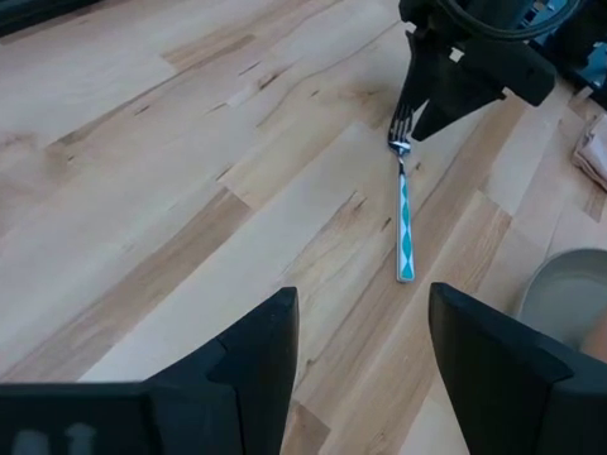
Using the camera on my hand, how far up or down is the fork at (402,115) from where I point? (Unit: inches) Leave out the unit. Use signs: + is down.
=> -1
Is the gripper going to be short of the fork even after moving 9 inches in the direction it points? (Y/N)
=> Y
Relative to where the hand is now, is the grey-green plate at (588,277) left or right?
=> right
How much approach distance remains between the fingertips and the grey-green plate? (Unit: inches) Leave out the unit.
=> 9
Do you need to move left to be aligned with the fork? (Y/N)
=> N
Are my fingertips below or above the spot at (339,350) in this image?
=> above
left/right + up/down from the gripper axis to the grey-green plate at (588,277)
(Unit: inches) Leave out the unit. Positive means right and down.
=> (9, 4)
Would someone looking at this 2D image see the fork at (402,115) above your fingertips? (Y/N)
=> Y
